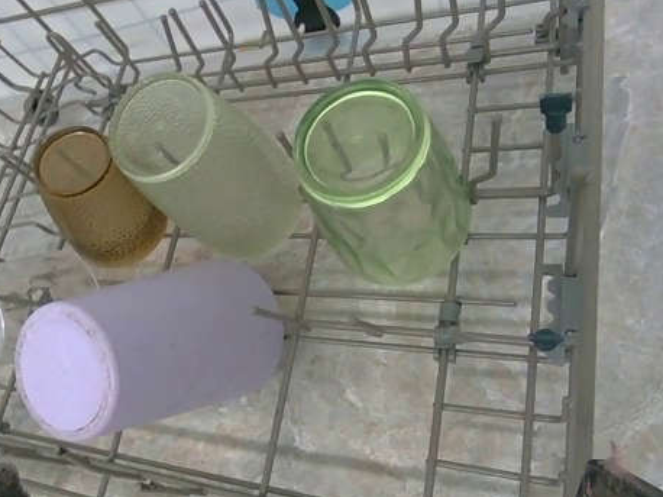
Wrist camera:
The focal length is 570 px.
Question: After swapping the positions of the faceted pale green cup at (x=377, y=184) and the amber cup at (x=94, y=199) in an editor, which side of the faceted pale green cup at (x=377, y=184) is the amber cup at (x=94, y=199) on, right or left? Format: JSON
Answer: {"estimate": "right"}

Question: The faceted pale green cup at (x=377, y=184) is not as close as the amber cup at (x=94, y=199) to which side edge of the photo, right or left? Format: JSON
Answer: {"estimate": "left"}

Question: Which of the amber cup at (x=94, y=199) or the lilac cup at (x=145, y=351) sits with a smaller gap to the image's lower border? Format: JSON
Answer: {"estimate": "the lilac cup"}

